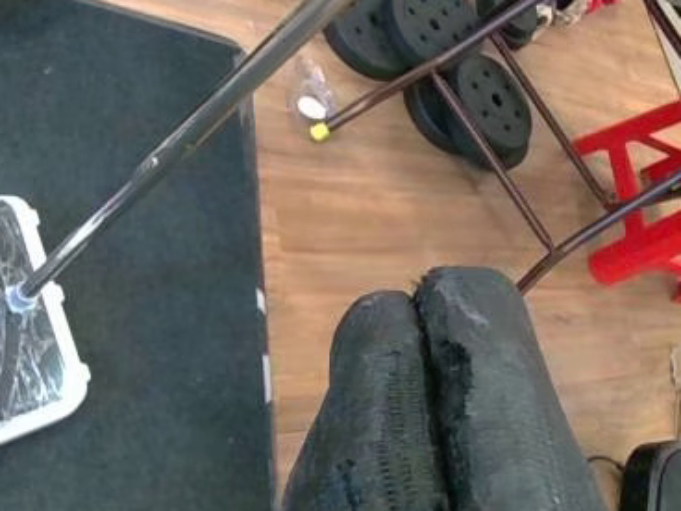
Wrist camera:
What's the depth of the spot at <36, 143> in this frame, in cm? The spot at <36, 143> sits about 85.4 cm away.
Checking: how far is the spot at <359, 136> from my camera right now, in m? About 1.173 m from the camera.
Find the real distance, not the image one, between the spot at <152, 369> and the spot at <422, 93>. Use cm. They're about 63.8 cm apart.
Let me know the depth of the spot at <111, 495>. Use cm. The depth is 80.4 cm.
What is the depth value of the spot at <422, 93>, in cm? It's 122.3 cm away.
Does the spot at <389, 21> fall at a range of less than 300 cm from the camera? yes
